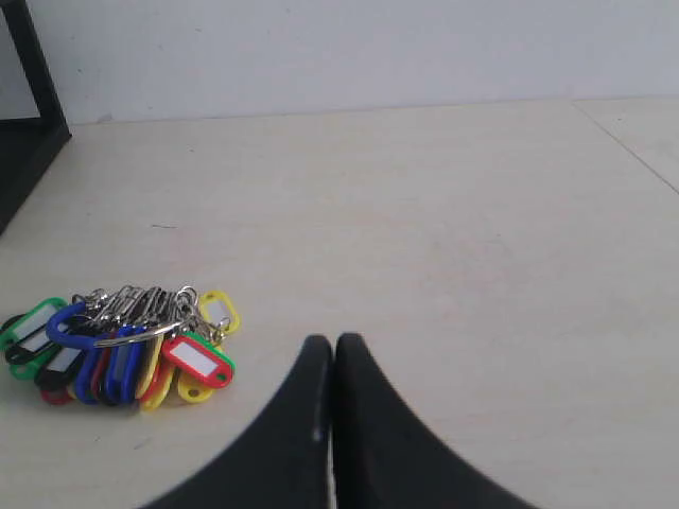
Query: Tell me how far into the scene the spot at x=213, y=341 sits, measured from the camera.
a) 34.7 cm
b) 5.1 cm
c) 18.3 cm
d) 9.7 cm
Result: a)
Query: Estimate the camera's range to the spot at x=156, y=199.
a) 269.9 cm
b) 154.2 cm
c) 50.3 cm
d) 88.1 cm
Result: c)
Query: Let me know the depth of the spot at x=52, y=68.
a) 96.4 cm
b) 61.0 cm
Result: b)
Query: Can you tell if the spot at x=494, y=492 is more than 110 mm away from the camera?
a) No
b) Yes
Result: a)
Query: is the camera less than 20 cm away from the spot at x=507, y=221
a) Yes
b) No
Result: b)
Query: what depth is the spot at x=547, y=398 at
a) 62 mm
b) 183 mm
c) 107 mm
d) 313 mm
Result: d)
